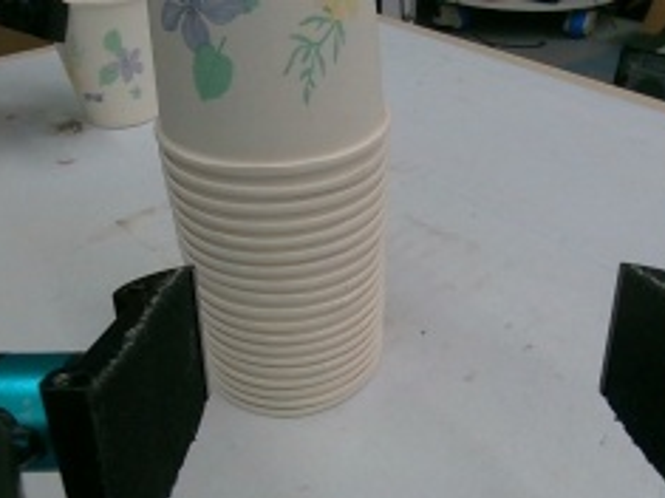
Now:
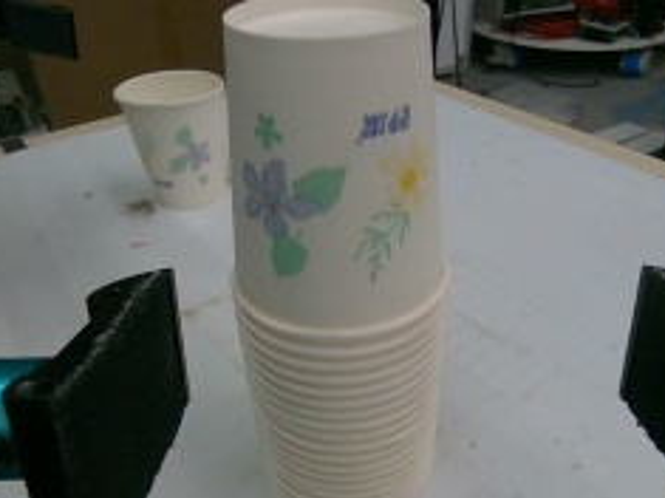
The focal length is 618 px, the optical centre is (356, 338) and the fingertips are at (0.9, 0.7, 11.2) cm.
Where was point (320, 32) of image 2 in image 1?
out of view
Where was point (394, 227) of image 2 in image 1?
[327, 38]
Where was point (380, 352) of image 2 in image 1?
[318, 191]
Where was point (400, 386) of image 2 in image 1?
[342, 236]
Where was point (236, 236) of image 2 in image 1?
[155, 64]
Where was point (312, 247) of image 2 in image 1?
[237, 58]
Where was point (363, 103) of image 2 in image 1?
out of view
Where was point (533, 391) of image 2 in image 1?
[484, 282]
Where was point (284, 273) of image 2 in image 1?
[208, 95]
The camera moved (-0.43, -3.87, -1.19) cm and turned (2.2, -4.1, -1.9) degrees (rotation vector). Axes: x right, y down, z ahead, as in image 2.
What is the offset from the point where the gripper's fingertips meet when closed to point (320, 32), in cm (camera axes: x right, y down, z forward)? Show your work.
Match in image 1: out of view, so can't triangulate
Estimated depth: about 14.1 cm
Right of the camera = (x - centre x) * depth / focal length = (320 - 356) * 14.1 / 618 = -0.8 cm
Down from the camera = (y - centre y) * depth / focal length = (32 - 338) * 14.1 / 618 = -7.0 cm
From the fingertips = (right, down, depth) - fingertips = (-0.8, -7.0, 14.1) - (0.9, 0.7, 11.2) = (-1.7, -7.7, 2.9) cm
Would the fingertips close on that exact spot? no
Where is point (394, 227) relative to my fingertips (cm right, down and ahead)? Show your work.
Match in image 1: (327, 38)
Lens distortion: small
Without the rotation = (327, 38) rotated by (-2.2, 4.1, 1.9) degrees = (381, 67)
Parallax in y = 67 - 227 = -160 px
Pixels from centre = 67 - 338 = -271 px
Depth = (focal length * move down - pixels from centre * move ahead) / parallax = (618 * (-3.87) - (-271) * (-1.19)) / (-160) = (-2391.66 - 322.49) / (-160) = -2714.15 / (-160) = 17.0 cm
Right of the camera = (x - centre x) * depth / focal length = (394 - 356) * 17.0 / 618 = 1.0 cm
Down from the camera = (y - centre y) * depth / focal length = (227 - 338) * 17.0 / 618 = -3.1 cm
From the fingertips = (right, down, depth) - fingertips = (1.0, -3.1, 17.0) - (0.9, 0.7, 11.2) = (0.1, -3.8, 5.8) cm
Would the fingertips close on that exact spot? no
